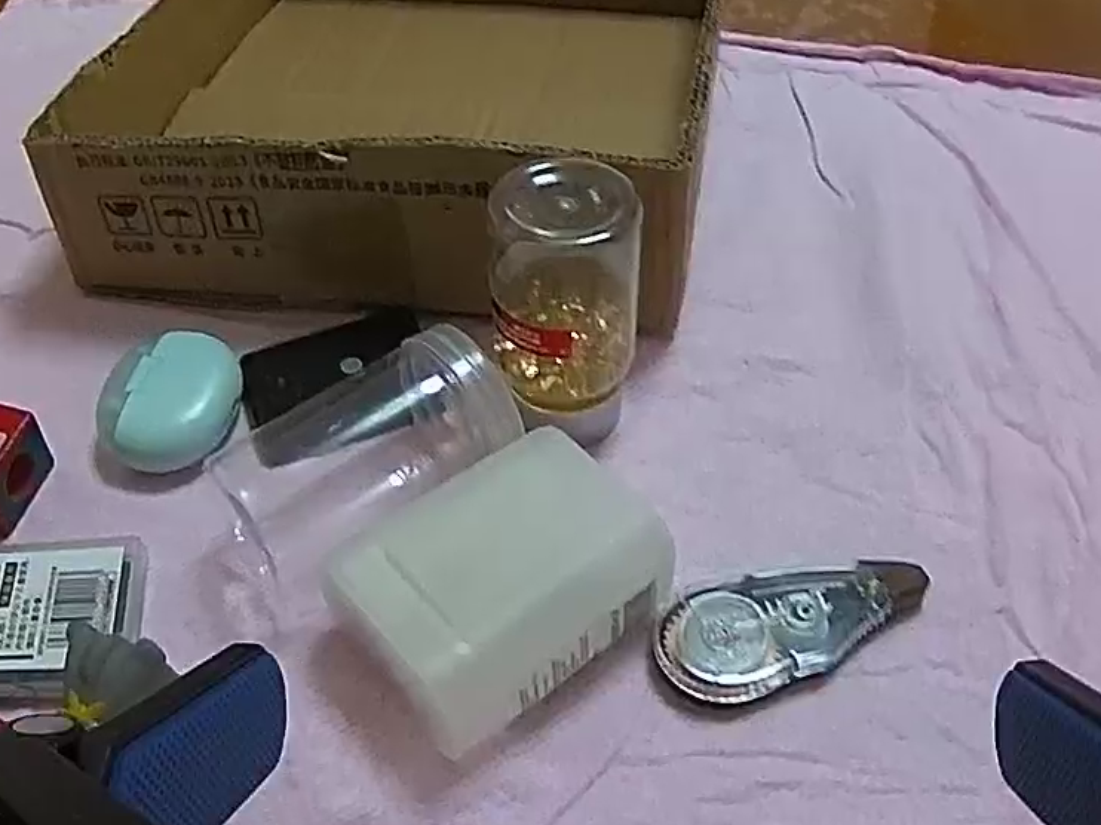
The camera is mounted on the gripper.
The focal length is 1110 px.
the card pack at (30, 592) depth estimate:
30.7 centimetres
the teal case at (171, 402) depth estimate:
35.1 centimetres
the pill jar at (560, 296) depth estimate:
32.2 centimetres
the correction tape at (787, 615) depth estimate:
31.9 centimetres
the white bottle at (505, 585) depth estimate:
28.6 centimetres
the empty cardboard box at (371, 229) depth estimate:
37.9 centimetres
